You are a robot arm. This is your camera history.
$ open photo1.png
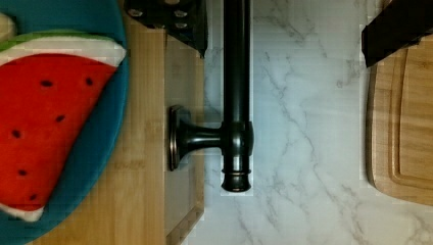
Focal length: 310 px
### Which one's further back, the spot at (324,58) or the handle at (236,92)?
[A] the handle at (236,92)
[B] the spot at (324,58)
[B] the spot at (324,58)

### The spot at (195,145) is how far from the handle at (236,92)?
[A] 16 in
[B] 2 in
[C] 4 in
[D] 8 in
[B] 2 in

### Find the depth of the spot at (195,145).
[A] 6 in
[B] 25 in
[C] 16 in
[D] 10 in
[D] 10 in

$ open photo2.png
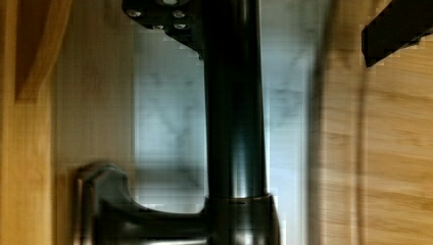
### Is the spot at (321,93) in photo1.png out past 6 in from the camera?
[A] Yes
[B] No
[A] Yes

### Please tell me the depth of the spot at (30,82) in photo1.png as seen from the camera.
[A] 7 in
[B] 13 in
[A] 7 in

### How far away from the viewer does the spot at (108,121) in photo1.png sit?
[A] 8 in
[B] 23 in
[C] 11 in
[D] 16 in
[A] 8 in

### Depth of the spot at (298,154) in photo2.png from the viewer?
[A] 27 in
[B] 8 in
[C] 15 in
[B] 8 in

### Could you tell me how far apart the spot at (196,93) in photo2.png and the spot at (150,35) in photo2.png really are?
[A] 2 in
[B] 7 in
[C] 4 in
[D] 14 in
[A] 2 in

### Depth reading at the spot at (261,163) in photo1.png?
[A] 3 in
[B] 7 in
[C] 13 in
[C] 13 in

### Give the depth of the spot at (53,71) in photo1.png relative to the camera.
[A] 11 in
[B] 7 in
[B] 7 in

